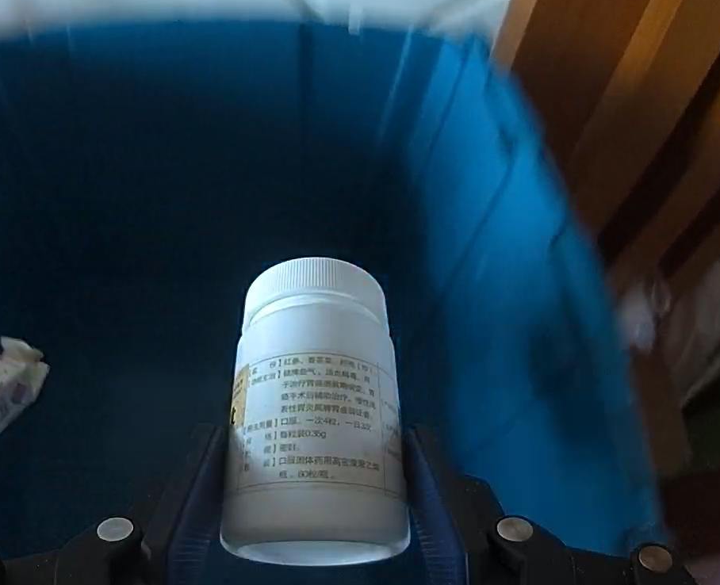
In camera coordinates, the spot at (88, 515) has a depth of 33.9 cm.
From where the picture was taken, the spot at (251, 375) is about 11.7 cm away.
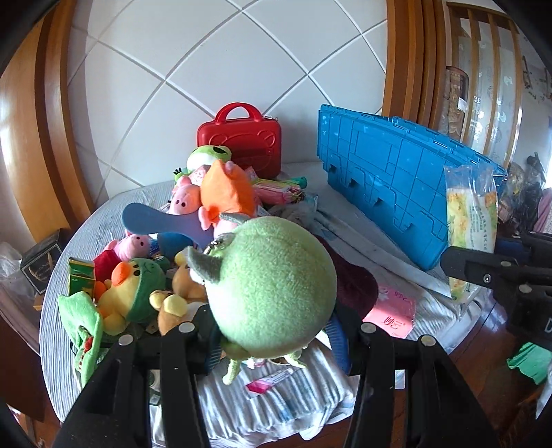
In camera coordinates, the spot at (278, 303) has a depth of 7.1 cm.
From where the picture was taken, the spot at (229, 318) is about 7.1 cm away.
